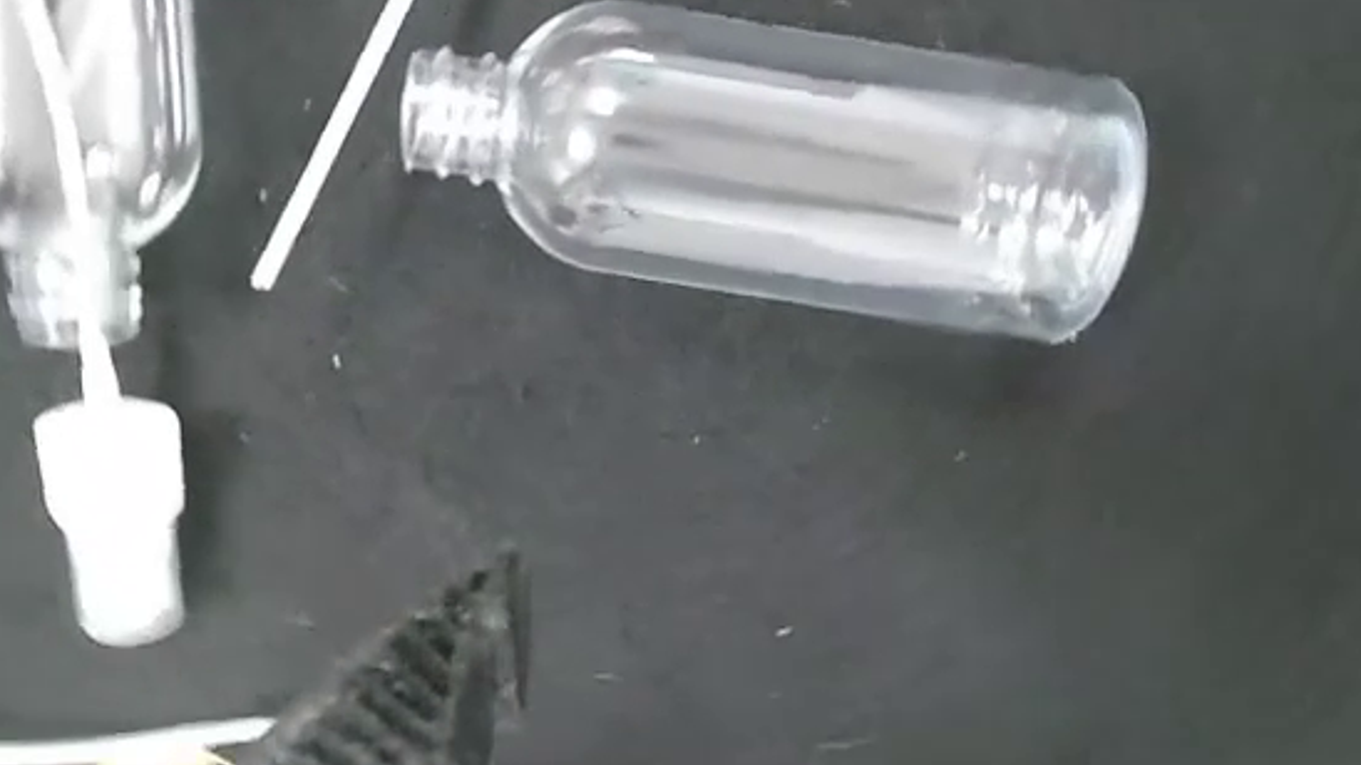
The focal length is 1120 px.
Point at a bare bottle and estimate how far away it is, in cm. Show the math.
Pixel: (778, 162)
Opposite edges: (749, 294), (792, 30)
Apparent size = sqrt((792 - 749)^2 + (294 - 30)^2) = 267 px
Physical size ≈ 4.6 cm
Depth = focal length * physical size / apparent size = 1120 * 4.6 / 267 = 19.3 cm
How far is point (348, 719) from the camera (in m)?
0.10
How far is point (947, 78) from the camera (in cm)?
18.8
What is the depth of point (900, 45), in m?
0.20
